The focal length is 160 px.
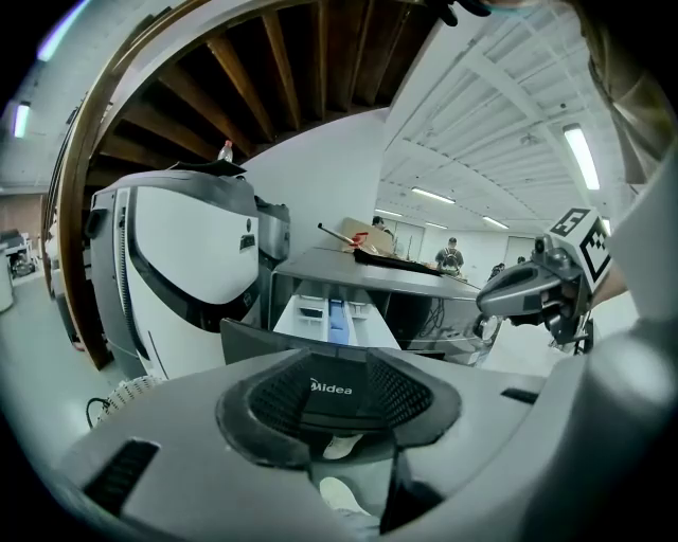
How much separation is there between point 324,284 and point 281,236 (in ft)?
3.334

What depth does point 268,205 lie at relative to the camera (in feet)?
3.371

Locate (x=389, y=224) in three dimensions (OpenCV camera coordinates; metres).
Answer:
(1.510, -1.397, 4.625)

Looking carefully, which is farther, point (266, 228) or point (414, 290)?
point (266, 228)

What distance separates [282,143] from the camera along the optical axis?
1.305m

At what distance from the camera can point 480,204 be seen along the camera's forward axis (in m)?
3.160

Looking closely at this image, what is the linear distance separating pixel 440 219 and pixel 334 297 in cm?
566.7

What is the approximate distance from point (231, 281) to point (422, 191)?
395.1cm

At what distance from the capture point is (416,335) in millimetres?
282

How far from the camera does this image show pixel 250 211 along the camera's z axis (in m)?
0.563

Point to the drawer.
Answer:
[333, 314]

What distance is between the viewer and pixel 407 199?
4069 millimetres

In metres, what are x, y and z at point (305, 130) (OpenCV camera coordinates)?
(-0.335, -1.397, 1.272)

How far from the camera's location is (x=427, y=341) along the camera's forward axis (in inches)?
11.27

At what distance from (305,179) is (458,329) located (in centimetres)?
167.0

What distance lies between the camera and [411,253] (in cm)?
495.1

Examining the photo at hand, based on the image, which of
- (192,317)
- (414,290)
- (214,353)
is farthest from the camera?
(214,353)

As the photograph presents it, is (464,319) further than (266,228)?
No
